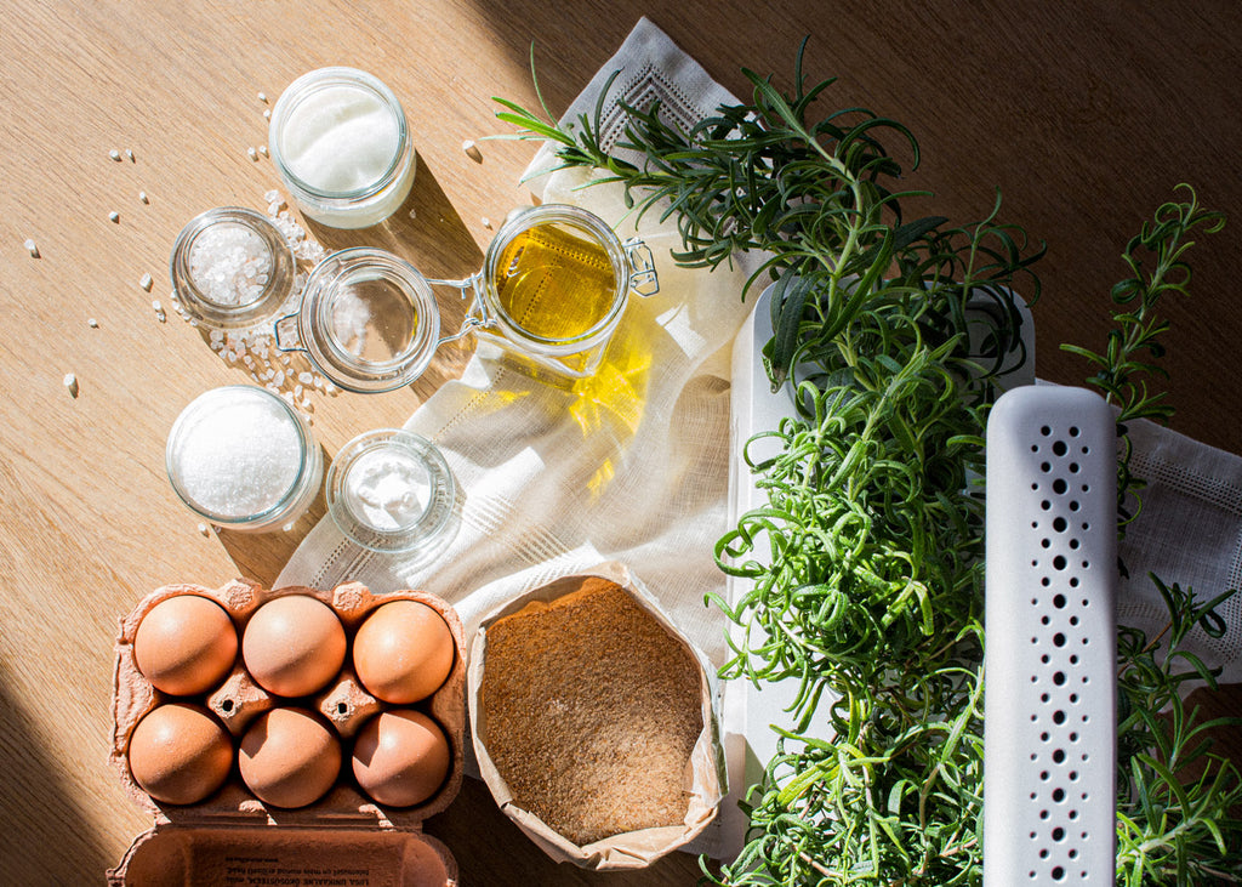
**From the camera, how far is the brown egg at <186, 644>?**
52.6 centimeters

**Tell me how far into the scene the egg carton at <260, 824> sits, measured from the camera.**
54.4 centimeters

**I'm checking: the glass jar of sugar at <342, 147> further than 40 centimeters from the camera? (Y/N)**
Y

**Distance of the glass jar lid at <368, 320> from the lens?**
58.9 centimeters

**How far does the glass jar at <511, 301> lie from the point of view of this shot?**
57.9 centimeters

